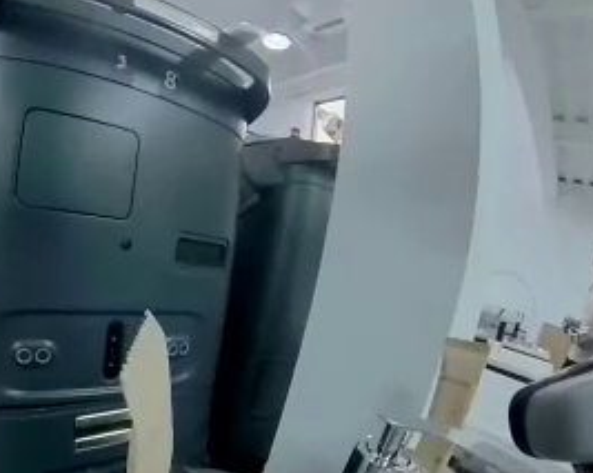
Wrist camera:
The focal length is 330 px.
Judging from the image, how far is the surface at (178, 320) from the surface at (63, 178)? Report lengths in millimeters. Approximately 278 mm.
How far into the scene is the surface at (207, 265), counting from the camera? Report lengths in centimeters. Roughly 53.9 cm.
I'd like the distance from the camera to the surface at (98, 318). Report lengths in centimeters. It's roughly 37.7 cm from the lens.
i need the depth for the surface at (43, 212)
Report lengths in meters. It's roughly 0.316 m from the lens.
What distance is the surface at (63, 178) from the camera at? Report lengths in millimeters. 335 mm, roughly.
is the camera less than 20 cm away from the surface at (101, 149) No
